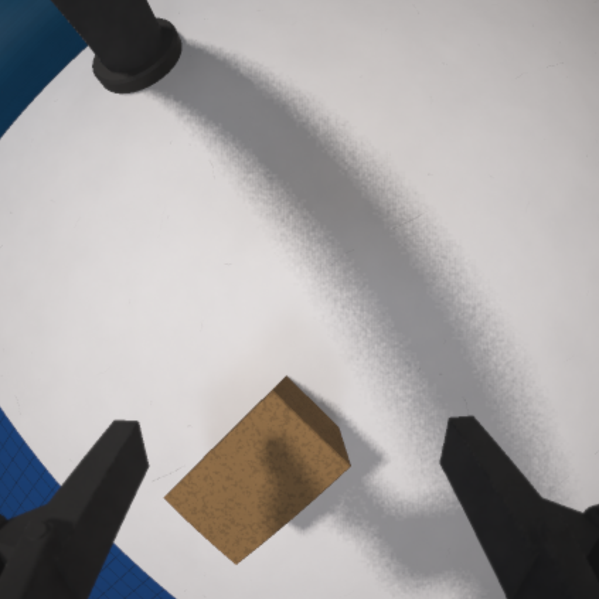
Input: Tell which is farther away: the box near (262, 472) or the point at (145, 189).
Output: the point at (145, 189)
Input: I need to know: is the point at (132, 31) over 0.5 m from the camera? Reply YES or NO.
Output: NO
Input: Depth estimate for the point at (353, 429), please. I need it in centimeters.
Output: 27.5 cm
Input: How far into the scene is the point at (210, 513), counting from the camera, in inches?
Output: 7.0 in
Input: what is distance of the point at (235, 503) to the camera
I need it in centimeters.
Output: 17.9 cm
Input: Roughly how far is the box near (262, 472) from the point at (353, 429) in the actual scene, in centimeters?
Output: 11.2 cm
